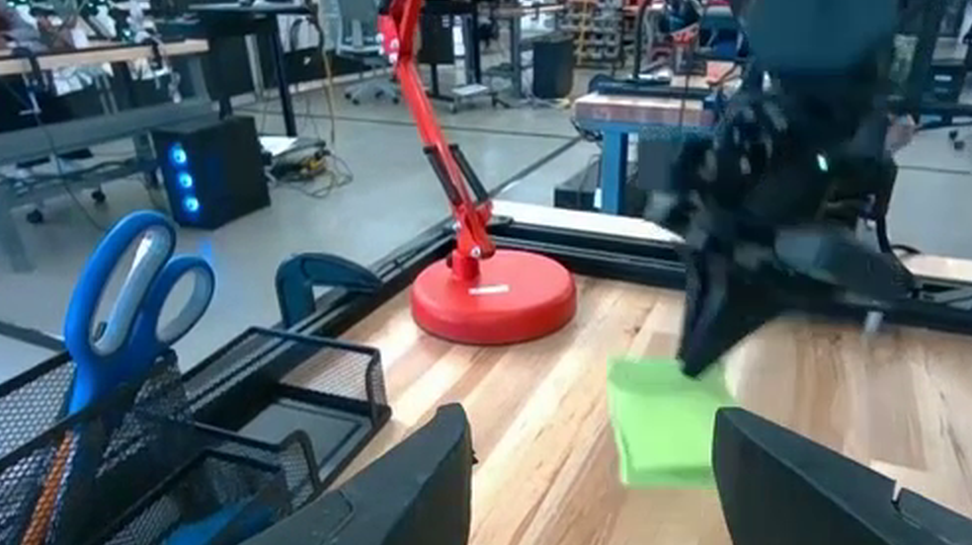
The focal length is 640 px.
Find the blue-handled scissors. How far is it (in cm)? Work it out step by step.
Position in the image: (115, 356)
Opposite edges: (82, 278), (159, 355)
Apparent span = sqrt((159 - 82)^2 + (355 - 278)^2) = 109 px
True span ≈ 5.2 cm
Distance from the camera = focal length * true span / apparent span = 640 * 5.2 / 109 = 30.5 cm
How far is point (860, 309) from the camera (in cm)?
54.9
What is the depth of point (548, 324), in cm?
54.0
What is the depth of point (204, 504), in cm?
33.7
